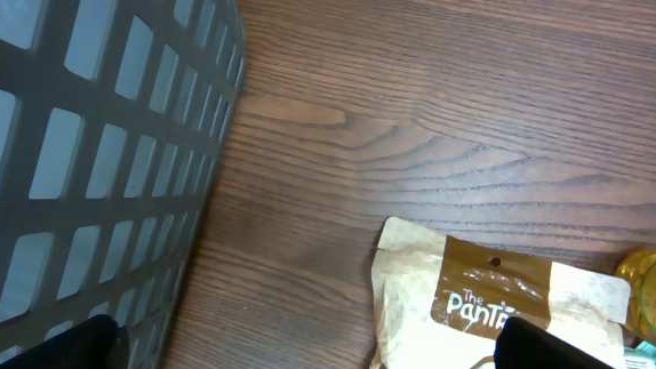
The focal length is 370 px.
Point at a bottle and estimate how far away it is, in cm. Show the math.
Position in the image: (639, 269)
Endpoints: (639, 249), (639, 336)
Span in pixels = 336 - 249 = 87 px
Actual span: about 5.6 cm
Depth = focal length * actual span / span in pixels = 370 * 5.6 / 87 = 23.8 cm
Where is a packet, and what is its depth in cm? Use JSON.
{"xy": [452, 286], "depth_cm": 24.1}
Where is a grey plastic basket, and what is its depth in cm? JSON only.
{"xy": [86, 89], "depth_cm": 12.7}
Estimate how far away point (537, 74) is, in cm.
25.7
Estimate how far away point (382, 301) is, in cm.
25.2
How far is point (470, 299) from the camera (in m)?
0.236
